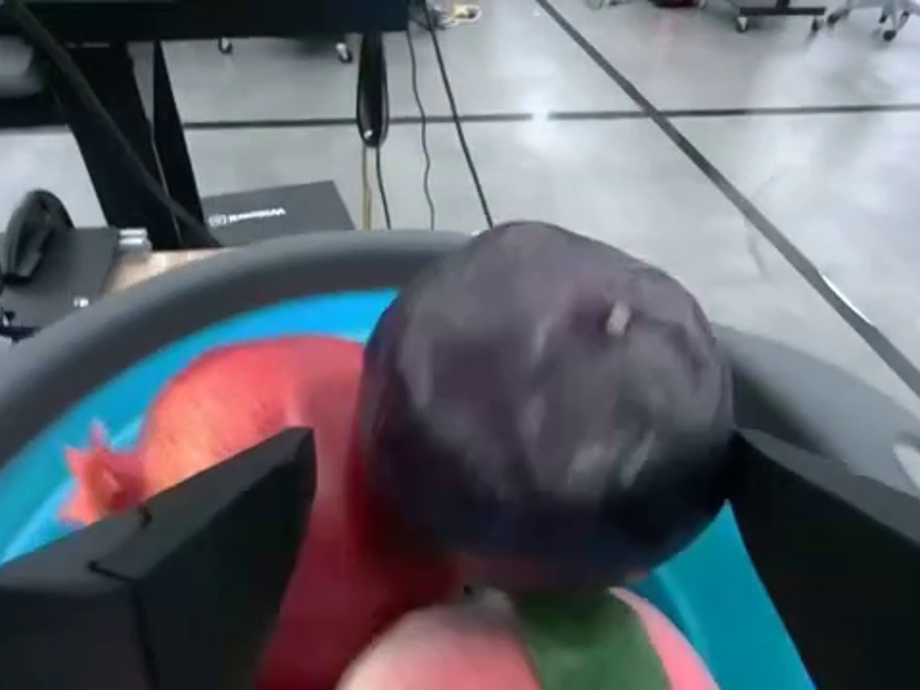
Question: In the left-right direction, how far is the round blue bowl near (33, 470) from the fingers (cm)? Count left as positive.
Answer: 10.4

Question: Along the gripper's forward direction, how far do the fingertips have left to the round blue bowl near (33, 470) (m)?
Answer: 0.020

